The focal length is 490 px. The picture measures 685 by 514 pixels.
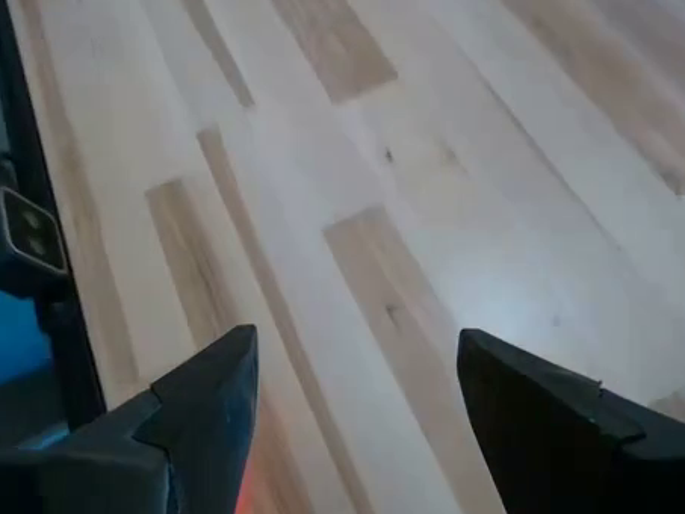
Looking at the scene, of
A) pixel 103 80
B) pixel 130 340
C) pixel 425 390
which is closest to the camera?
pixel 425 390

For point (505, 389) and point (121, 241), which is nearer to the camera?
point (505, 389)

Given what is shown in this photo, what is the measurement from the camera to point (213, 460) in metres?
0.07

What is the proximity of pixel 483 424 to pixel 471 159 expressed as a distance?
217 mm

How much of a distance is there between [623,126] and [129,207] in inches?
11.58

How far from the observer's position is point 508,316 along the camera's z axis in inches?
9.79

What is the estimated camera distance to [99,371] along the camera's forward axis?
10.02 inches

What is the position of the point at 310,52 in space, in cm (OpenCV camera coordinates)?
(-2.2, -13.8, 32.9)

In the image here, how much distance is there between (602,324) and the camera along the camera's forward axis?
0.24 metres

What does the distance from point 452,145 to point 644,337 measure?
0.14 meters

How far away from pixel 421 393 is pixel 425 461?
0.03 metres

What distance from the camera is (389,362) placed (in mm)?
244

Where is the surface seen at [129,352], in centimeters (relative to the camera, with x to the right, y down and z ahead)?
(-11.5, 5.2, 25.7)

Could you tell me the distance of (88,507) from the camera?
42mm

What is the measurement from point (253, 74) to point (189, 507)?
0.31 meters

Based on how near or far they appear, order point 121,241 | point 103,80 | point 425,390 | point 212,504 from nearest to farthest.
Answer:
point 212,504 < point 425,390 < point 121,241 < point 103,80

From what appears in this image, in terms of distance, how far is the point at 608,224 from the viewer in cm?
26.4

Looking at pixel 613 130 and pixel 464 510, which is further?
pixel 613 130

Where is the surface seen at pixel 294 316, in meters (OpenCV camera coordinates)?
(-0.026, 0.032, 0.258)

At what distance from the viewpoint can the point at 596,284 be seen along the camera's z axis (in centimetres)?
25.1

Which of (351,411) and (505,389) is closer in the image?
(505,389)

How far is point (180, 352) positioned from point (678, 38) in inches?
13.63

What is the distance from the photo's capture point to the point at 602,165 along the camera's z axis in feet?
0.91
